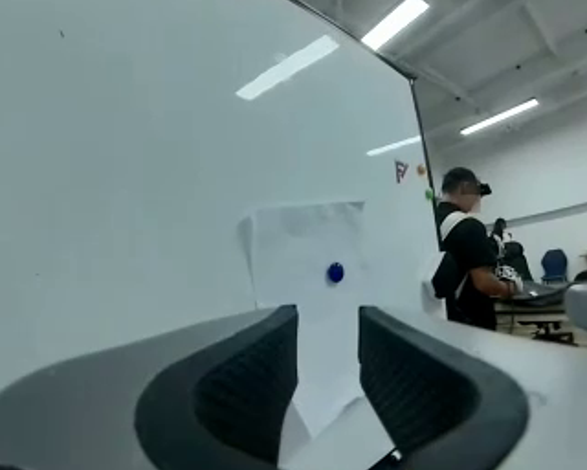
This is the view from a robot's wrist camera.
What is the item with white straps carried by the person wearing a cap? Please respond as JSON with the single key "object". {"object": "backpack"}
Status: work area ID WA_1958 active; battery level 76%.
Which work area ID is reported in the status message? The reported work area ID is WA_1958.
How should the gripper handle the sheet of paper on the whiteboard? Gently, to avoid tearing it.
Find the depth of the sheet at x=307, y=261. Close to 15.8 inches.
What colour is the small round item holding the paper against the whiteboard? Blue.
